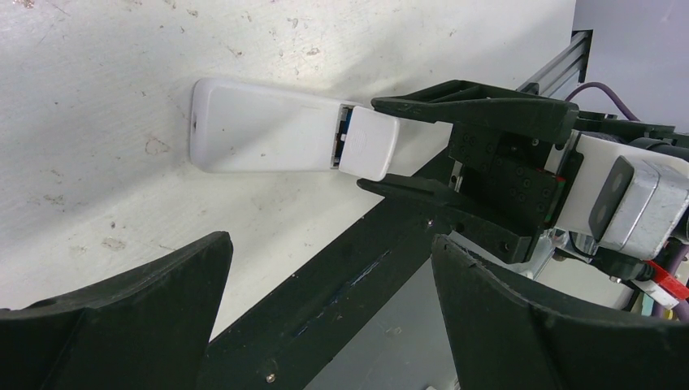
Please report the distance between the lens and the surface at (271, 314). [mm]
294
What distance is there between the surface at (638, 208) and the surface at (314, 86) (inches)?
8.0
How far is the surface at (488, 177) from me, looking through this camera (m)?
0.250
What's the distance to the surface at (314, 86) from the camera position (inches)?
10.0
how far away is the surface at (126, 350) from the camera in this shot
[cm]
7.8
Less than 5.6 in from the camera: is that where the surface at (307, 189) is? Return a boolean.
false
